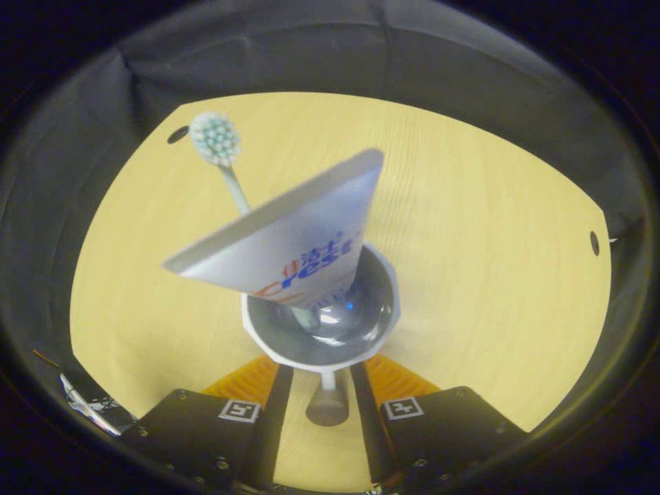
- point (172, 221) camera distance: 234 mm
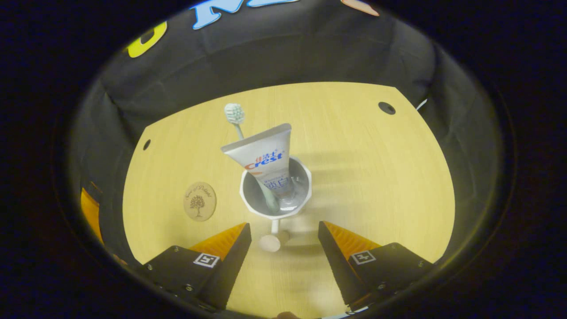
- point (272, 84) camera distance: 432 mm
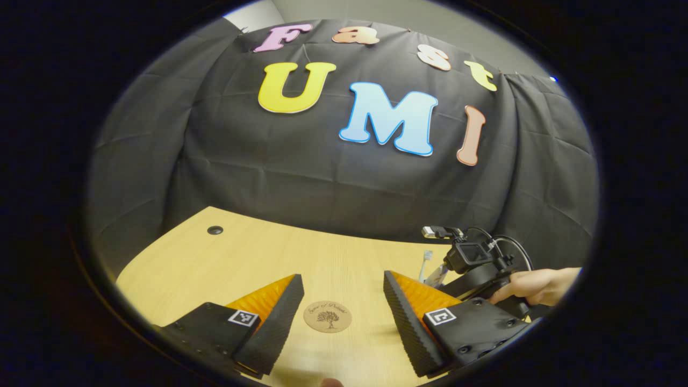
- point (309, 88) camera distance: 611 mm
